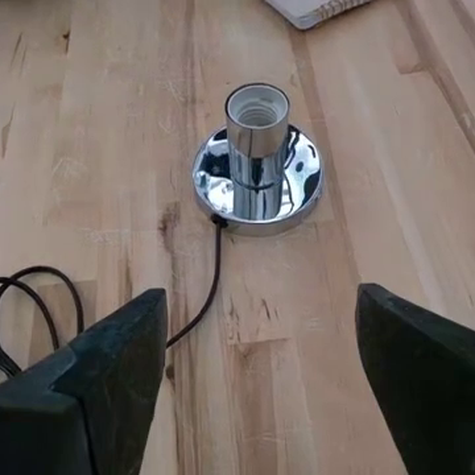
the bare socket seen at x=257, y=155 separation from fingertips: 0.193 m
